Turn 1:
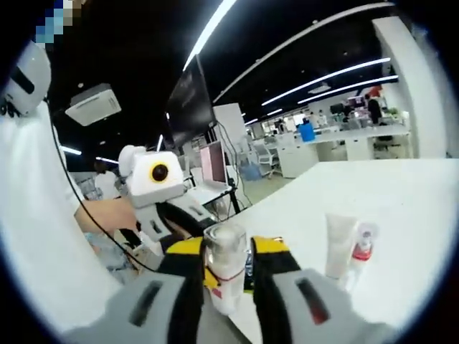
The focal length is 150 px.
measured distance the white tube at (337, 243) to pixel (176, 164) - 0.3 m
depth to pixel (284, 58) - 2.5 m
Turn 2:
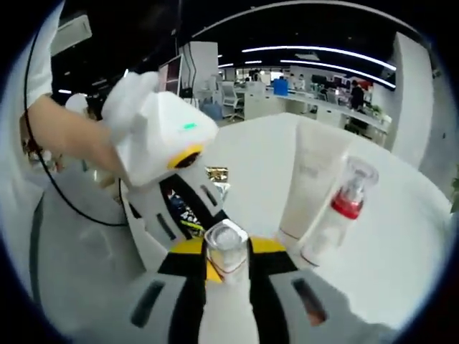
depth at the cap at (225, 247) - 0.1 m
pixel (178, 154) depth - 0.1 m
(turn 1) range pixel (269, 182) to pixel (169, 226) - 3.3 m
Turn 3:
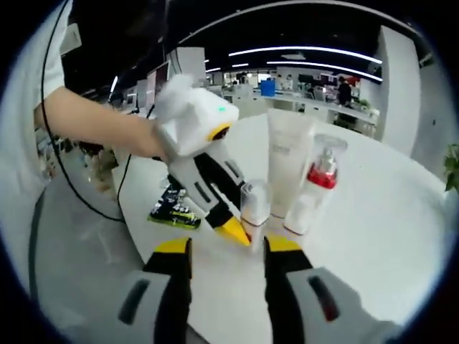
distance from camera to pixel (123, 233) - 0.2 m
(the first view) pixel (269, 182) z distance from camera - 3.3 m
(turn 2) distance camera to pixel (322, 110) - 1.8 m
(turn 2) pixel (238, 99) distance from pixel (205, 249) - 3.5 m
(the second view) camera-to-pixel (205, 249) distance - 0.1 m
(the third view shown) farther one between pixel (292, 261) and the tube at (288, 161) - the tube at (288, 161)
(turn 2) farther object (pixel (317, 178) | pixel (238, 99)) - pixel (238, 99)
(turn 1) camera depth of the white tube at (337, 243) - 0.2 m
